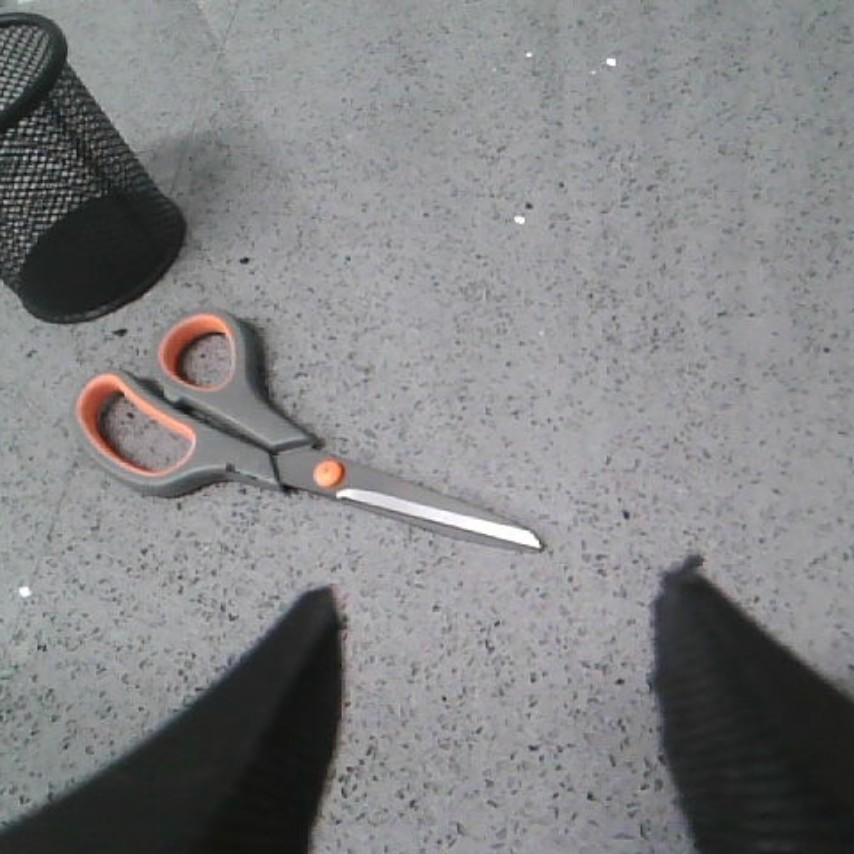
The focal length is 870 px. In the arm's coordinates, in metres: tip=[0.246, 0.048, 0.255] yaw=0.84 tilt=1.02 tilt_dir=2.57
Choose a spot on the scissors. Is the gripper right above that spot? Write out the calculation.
Scissors: at (241, 440)
Spot straight below the gripper: (652, 840)
Gap right in the picture ≈ -0.129 m
Gap up in the picture ≈ 0.139 m
Picture right, in the arm's axes = (cos(yaw), sin(yaw)) = (cos(0.84), sin(0.84)) = (0.667, 0.745)
Picture up, in the arm's axes = (-sin(yaw), cos(yaw)) = (-0.745, 0.667)
Move = gap right × picture right + gap up × picture up = -0.129 × (0.667, 0.745) + 0.139 × (-0.745, 0.667) = (-0.190, -0.003) m
Goal = tip + move = (0.246, 0.048) + (-0.190, -0.003) = (0.056, 0.045) m
Distance to move = √((-0.190)² + (-0.003)²) = 0.190 m
Lined up (within 0.02 m)? 0.190 ≥ 0.02, so no
